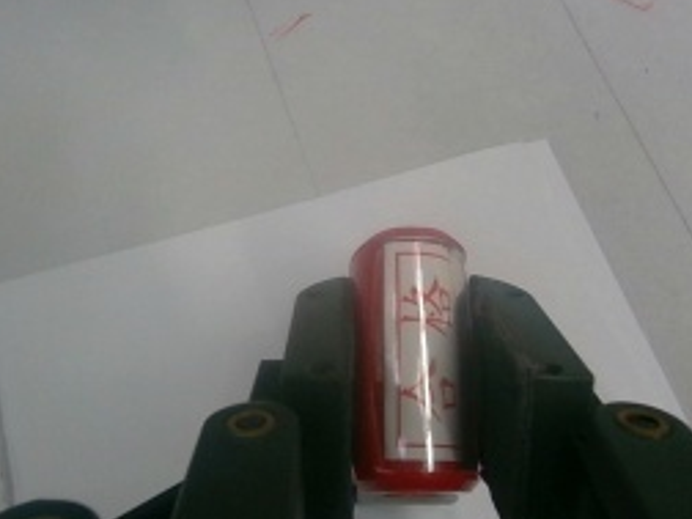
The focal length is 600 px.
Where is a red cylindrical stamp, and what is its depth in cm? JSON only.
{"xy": [410, 446], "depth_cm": 8.9}
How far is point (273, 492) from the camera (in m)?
0.06
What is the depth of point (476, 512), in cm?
13.0
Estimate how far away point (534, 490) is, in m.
0.08
